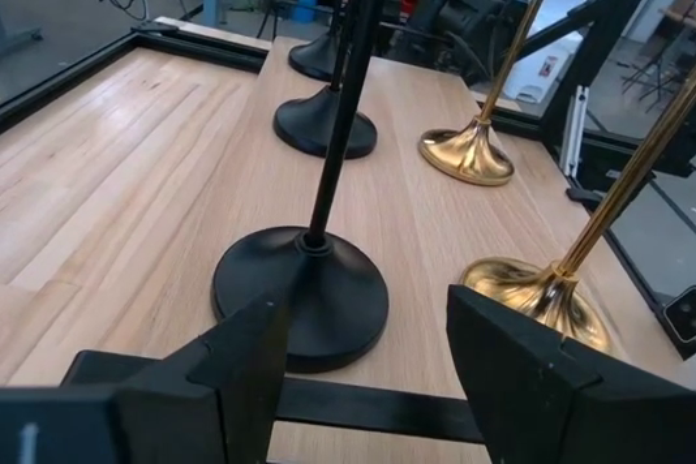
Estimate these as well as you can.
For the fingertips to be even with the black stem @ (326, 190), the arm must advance 4.3 cm.
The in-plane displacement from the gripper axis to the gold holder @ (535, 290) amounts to 7.3 cm to the right and 2.6 cm down.
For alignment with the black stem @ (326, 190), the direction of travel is left.
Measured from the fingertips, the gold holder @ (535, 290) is 9.7 cm away.
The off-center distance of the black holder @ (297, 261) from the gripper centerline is 2.3 cm to the left.
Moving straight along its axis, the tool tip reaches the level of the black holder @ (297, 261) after 5.3 cm.
